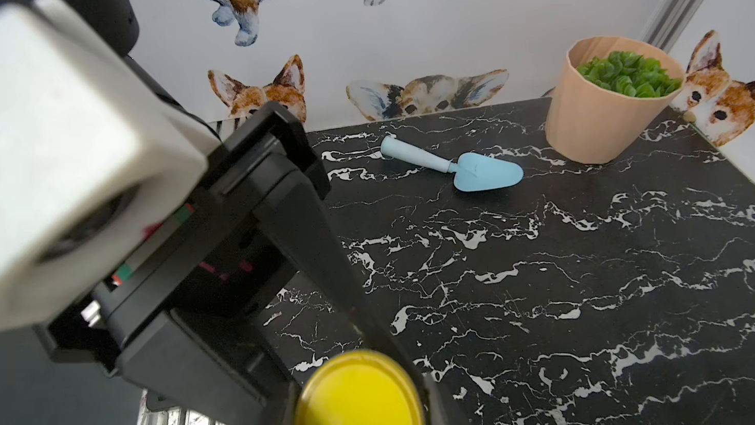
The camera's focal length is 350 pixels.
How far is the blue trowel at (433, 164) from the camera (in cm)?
47.7
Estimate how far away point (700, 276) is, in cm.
39.8
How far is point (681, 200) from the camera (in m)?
0.460
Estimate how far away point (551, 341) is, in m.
0.363
